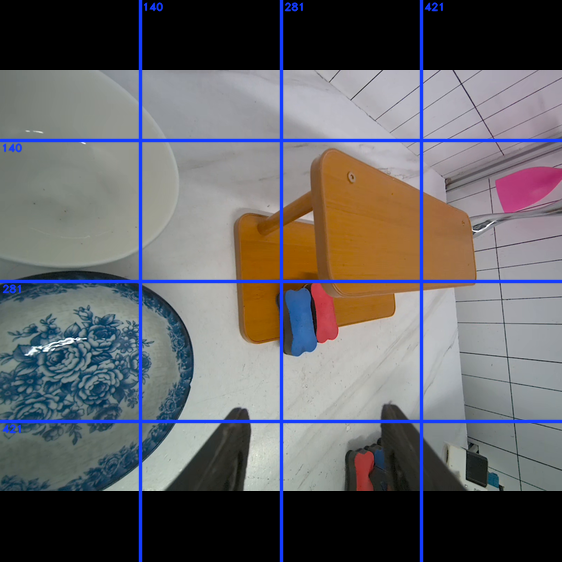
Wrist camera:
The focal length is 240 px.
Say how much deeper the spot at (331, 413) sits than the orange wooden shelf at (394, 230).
The gap is 128 mm.
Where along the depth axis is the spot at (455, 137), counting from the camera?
That's 512 mm.
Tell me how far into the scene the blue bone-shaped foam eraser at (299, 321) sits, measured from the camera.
Roughly 266 mm from the viewpoint.
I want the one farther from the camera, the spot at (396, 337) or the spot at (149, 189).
The spot at (396, 337), it's more distant.
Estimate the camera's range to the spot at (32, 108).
The depth is 177 mm.
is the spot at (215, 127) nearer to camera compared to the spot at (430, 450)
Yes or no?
No
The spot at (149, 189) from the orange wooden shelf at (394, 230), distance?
I get 198 mm.
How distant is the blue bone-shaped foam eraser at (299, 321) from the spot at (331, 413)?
~149 mm
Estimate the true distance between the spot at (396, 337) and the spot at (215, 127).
424 mm
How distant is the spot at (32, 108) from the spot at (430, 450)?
It's about 280 mm.
